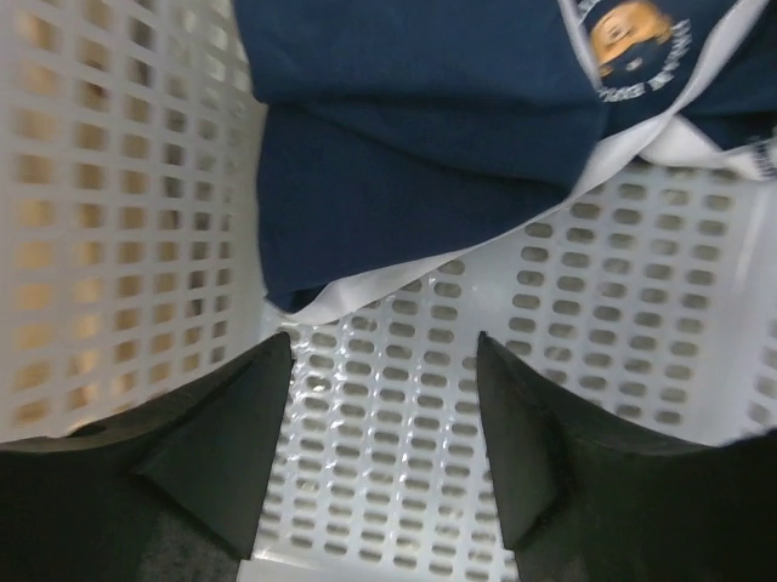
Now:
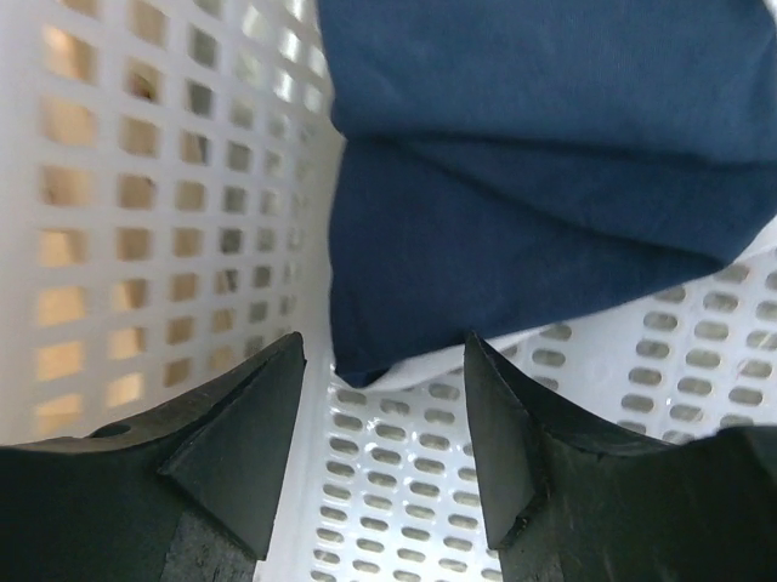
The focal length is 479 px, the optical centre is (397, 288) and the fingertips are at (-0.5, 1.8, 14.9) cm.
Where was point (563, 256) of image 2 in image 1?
[446, 194]
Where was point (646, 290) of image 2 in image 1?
[516, 220]
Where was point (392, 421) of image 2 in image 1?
[323, 351]
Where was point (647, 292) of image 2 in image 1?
[518, 223]
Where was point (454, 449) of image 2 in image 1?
[375, 375]
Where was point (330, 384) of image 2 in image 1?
[263, 310]
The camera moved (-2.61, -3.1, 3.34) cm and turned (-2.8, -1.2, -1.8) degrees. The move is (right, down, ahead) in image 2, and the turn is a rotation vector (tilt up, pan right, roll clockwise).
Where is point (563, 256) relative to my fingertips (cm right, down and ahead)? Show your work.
In image 1: (446, 194)
Lens distortion: small
Without the rotation = (446, 194) rotated by (2.8, 1.2, 1.8) degrees = (460, 171)
Parallax in x = 460 - 563 = -103 px
Pixels from centre = 460 - 397 = 63 px
Depth = (focal length · move right - pixels from centre · move ahead) / parallax = (479 · (-2.61) - 63 · 3.34) / (-103) = (-1250.19 - 210.42) / (-103) = -1460.61 / (-103) = 14.2 cm
Right of the camera = (x - centre x) · depth / focal length = (563 - 397) · 14.2 / 479 = 4.9 cm
Down from the camera = (y - centre y) · depth / focal length = (256 - 288) · 14.2 / 479 = -0.9 cm
Offset = (right, down, depth) - fingertips = (4.9, -0.9, 14.2) - (-0.5, 1.8, 14.9) = (5.4, -2.7, -0.7) cm
Between the fingers? no
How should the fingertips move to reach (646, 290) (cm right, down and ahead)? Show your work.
In image 1: (516, 220)
Lens distortion: small
Without the rotation = (516, 220) rotated by (2.8, 1.2, 1.8) degrees = (530, 199)
Parallax in x = 530 - 646 = -116 px
Pixels from centre = 530 - 397 = 133 px
Depth = (focal length · move right - pixels from centre · move ahead) / parallax = (479 · (-2.61) - 133 · 3.34) / (-116) = (-1250.19 - 444.22) / (-116) = -1694.41 / (-116) = 14.6 cm
Right of the camera = (x - centre x) · depth / focal length = (646 - 397) · 14.6 / 479 = 7.6 cm
Down from the camera = (y - centre y) · depth / focal length = (290 - 288) · 14.6 / 479 = 0.1 cm
Offset = (right, down, depth) - fingertips = (7.6, 0.1, 14.6) - (-0.5, 1.8, 14.9) = (8.1, -1.7, -0.3) cm
Between the fingers? no
